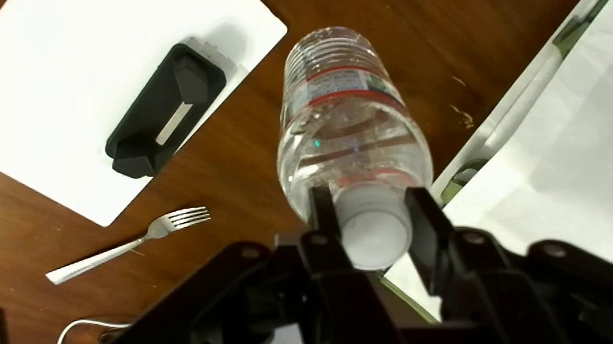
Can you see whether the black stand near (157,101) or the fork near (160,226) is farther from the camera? fork
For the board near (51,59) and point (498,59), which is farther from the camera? point (498,59)
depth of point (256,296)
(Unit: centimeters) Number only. 11.5
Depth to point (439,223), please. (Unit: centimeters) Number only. 14.1
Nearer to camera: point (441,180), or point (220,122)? point (220,122)
